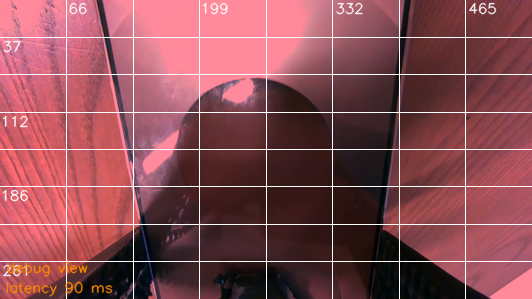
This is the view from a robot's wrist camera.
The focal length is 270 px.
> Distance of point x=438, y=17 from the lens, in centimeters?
15.7
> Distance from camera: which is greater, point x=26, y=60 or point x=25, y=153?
point x=25, y=153
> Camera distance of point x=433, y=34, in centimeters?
16.3
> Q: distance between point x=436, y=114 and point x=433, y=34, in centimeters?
6.5
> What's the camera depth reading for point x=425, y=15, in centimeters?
15.5
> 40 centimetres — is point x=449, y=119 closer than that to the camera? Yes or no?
Yes
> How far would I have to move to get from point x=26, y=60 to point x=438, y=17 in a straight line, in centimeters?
22.9
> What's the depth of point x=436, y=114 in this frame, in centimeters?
20.3
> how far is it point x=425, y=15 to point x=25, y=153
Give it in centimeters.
26.2
